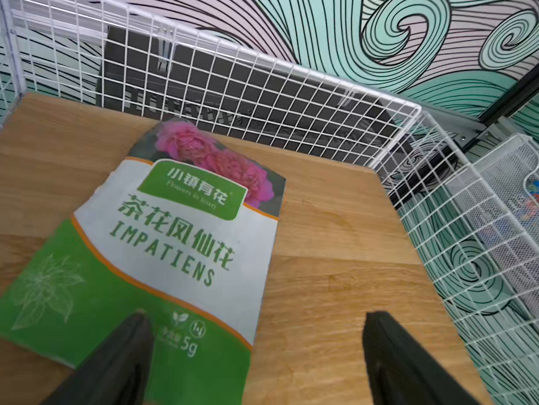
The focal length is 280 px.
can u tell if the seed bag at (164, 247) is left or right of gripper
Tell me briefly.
Should be left.
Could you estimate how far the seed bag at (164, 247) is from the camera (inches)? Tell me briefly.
I'd estimate 5.6 inches.
